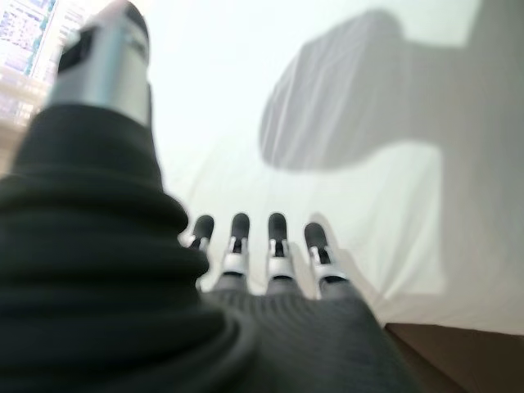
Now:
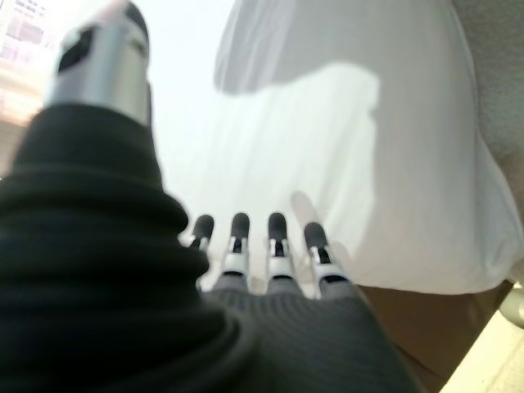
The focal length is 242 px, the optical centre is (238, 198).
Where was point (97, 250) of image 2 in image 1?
on the gripper
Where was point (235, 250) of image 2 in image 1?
on the gripper
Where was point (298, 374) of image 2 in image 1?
on the gripper
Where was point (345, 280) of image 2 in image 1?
on the gripper
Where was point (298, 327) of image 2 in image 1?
on the gripper
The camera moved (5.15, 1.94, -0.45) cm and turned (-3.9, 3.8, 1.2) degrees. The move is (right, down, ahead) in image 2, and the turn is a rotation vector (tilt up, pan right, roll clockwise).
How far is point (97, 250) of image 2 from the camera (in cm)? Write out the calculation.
Match in image 1: it moves with the camera, so can't triangulate
Estimated depth ≈ 4.8 cm
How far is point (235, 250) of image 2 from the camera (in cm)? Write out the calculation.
Match in image 1: it moves with the camera, so can't triangulate
Estimated depth ≈ 12.7 cm
